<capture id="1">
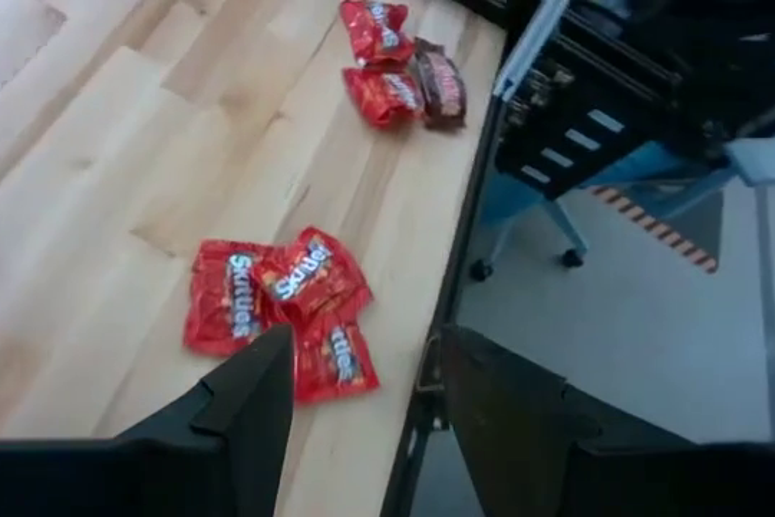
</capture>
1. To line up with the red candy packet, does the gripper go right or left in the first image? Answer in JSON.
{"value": "left"}
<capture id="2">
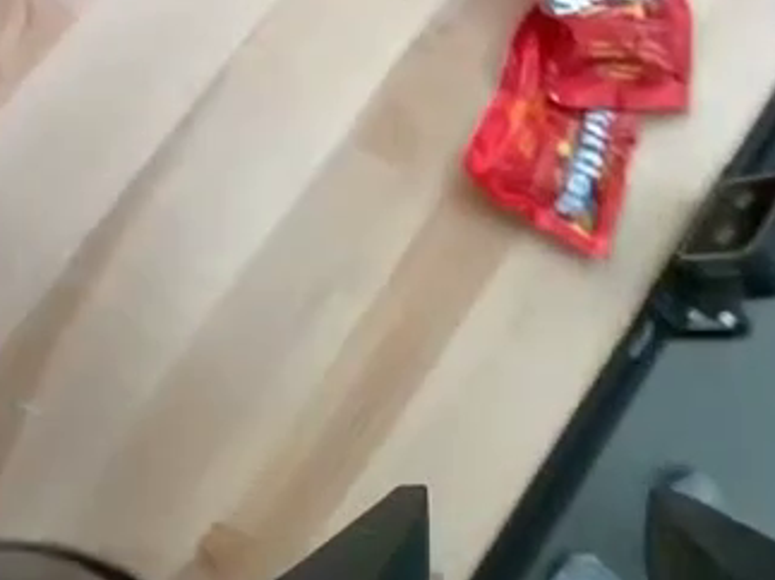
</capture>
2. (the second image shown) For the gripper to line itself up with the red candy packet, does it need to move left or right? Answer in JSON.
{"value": "right"}
